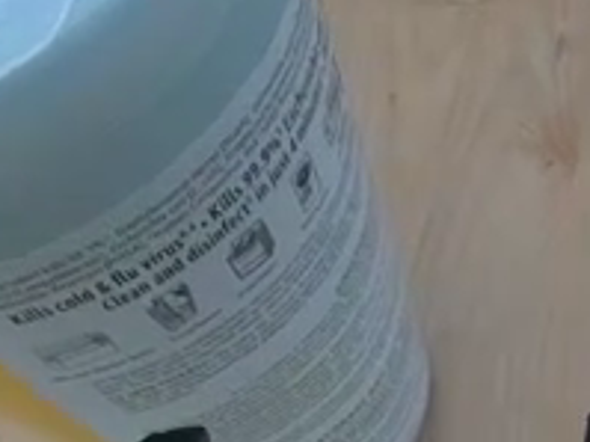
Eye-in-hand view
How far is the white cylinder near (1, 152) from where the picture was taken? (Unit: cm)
12.0 cm
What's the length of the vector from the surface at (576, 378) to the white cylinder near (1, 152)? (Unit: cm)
21.4 cm
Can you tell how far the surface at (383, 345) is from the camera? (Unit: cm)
22.5 cm
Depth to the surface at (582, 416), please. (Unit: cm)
28.1 cm
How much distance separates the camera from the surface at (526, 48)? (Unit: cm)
35.3 cm
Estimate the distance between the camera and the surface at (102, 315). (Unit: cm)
15.1 cm
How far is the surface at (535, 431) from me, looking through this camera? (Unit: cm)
28.2 cm
